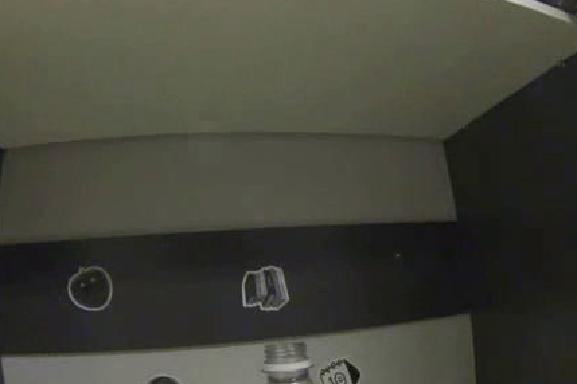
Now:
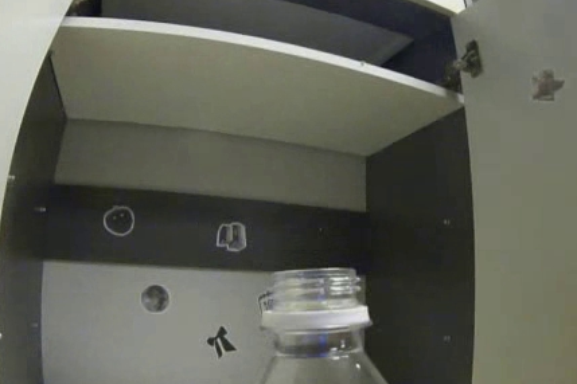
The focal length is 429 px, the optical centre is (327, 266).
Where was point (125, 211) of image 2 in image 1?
[97, 273]
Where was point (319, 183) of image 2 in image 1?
[382, 188]
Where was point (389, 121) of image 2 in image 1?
[470, 74]
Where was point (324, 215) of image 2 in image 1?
[398, 234]
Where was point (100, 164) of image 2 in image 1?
[54, 209]
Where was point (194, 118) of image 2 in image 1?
[172, 116]
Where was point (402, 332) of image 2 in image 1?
out of view
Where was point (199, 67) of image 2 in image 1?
[141, 19]
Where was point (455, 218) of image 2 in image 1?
out of view
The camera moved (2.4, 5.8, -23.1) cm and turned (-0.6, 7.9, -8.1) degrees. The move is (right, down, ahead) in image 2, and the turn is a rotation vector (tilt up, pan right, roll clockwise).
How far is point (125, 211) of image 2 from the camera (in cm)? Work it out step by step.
Same point in image 1: (97, 273)
Lens distortion: too large to triangulate
Estimated depth ≈ 55.9 cm
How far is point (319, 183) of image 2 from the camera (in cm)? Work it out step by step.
Same point in image 1: (382, 188)
Lens distortion: too large to triangulate
Estimated depth ≈ 69.1 cm
